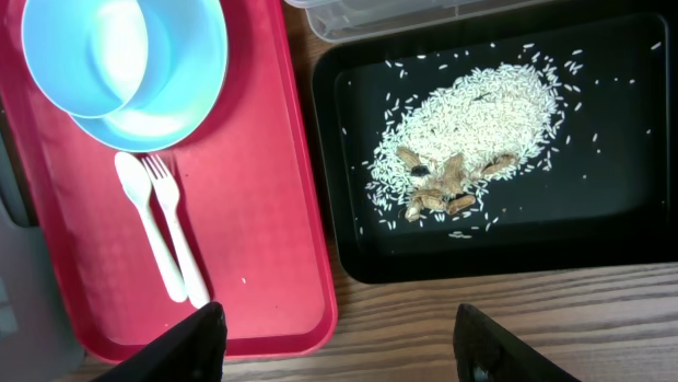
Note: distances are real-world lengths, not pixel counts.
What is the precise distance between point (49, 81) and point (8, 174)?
129mm

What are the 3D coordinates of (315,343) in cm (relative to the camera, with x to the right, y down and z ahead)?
(-2.2, 14.2, 33.2)

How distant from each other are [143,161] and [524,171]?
342 mm

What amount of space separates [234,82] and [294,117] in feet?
0.22

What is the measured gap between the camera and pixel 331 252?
328 mm

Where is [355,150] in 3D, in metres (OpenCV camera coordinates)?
(0.015, -0.035, 0.307)

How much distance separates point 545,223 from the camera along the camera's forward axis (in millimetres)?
291

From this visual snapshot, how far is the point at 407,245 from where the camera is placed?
31.5 cm

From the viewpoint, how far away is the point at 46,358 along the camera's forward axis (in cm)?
36.9

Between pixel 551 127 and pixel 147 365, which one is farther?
pixel 551 127

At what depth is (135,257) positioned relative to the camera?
36.9 centimetres

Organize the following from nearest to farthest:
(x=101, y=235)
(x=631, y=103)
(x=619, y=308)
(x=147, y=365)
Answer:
(x=147, y=365) < (x=631, y=103) < (x=619, y=308) < (x=101, y=235)

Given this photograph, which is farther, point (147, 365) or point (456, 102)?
point (456, 102)

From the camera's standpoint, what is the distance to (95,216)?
369 mm

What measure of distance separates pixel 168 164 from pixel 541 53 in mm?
338

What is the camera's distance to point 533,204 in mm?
289

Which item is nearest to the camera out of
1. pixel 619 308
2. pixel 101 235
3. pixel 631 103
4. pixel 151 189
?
pixel 631 103

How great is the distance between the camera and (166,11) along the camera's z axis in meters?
0.31

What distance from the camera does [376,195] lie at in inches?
12.24

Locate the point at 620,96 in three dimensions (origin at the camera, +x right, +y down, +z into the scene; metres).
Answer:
(0.212, -0.071, 0.265)

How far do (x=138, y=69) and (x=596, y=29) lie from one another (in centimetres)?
38.5

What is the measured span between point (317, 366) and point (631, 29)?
38.8 cm

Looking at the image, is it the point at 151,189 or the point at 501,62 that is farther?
the point at 151,189
